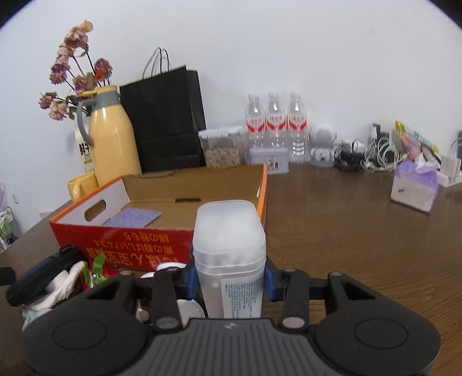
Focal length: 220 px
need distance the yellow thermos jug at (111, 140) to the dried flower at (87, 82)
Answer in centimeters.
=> 22.9 centimetres.
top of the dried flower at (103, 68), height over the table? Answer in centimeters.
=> 40.9 centimetres.
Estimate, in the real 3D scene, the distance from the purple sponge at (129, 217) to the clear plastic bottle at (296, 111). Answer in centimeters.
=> 52.7 centimetres.
